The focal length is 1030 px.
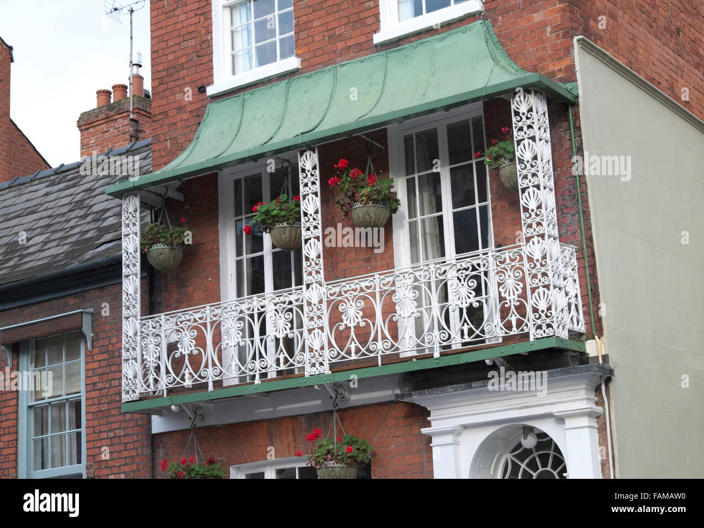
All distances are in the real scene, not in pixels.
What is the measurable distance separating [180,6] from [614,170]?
238 inches

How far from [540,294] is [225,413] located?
4.15 meters

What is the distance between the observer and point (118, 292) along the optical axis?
1278 cm

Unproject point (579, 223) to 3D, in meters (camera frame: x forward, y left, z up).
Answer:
(9.83, -2.18, 0.39)

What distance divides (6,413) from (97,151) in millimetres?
7138

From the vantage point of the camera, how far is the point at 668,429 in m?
10.2

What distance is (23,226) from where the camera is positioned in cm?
1557

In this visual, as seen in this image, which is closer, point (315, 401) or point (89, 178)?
point (315, 401)

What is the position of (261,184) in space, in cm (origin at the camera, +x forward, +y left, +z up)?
(1225, 108, 95)

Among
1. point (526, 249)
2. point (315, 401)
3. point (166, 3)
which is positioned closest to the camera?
point (526, 249)

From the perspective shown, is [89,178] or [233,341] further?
[89,178]

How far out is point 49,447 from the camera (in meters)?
13.2

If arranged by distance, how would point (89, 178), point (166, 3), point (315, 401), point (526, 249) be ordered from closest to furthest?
1. point (526, 249)
2. point (315, 401)
3. point (166, 3)
4. point (89, 178)

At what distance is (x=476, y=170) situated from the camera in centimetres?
1079

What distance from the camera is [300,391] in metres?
11.1

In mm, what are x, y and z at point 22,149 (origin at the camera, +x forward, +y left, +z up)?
(21470, 6891, 2383)

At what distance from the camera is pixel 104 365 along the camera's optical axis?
12.7 meters

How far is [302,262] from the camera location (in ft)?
38.2

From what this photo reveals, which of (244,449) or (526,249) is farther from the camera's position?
(244,449)

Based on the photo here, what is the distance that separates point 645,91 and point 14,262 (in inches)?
345

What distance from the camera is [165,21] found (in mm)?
13232

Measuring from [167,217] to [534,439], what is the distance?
520 cm

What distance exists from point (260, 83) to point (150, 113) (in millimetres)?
7694
